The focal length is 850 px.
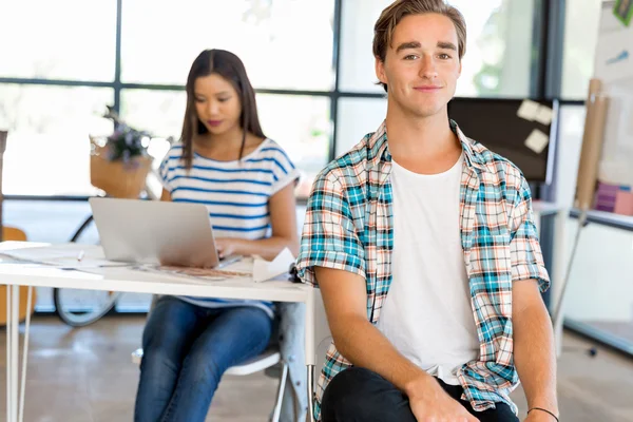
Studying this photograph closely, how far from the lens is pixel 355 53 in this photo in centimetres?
493

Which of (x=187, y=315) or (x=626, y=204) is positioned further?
(x=626, y=204)

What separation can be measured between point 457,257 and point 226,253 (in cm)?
80

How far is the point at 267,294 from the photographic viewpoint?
1.95 meters

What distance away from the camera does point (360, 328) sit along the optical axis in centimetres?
164

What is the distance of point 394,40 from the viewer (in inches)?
71.7

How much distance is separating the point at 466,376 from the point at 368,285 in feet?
0.87

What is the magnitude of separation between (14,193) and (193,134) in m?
2.47

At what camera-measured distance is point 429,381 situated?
151 cm

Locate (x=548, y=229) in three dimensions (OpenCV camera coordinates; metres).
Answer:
(1.40, 0.11, 5.14)

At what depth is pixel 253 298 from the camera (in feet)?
6.42

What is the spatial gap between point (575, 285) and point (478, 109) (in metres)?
1.31

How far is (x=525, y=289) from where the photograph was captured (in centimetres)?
174

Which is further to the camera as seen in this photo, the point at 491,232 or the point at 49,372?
the point at 49,372

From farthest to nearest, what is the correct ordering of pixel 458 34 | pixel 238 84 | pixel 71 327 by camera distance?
pixel 71 327 → pixel 238 84 → pixel 458 34

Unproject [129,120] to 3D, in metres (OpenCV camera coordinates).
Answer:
(-1.06, -0.51, 4.81)

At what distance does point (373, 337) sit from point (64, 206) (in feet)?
11.8

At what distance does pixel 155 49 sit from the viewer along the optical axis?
4.81 meters

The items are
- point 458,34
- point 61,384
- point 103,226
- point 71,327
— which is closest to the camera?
point 458,34

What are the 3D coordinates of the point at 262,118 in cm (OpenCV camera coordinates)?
(-31, -53, 491)

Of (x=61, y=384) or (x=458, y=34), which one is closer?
(x=458, y=34)

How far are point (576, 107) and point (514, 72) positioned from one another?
1.46ft

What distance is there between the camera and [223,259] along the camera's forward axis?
2346mm
